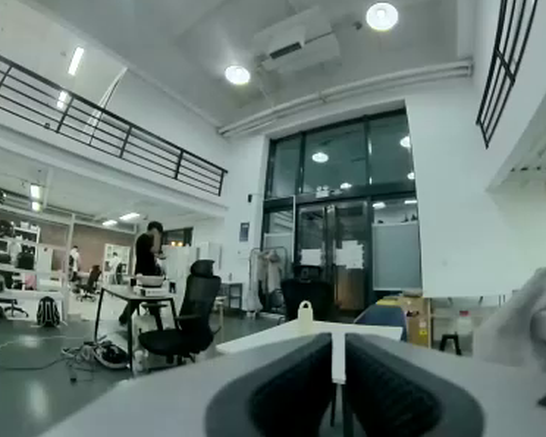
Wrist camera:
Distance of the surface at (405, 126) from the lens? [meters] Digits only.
3.81
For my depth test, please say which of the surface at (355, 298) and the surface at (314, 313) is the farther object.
surface at (355, 298)
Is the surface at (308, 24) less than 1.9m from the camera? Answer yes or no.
No.
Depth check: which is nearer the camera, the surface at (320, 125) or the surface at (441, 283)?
surface at (441, 283)
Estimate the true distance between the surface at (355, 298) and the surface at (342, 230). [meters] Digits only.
1.34
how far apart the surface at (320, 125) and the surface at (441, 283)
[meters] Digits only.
4.29
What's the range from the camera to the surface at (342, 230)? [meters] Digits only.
4.16
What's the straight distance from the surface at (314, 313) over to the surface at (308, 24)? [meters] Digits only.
4.61
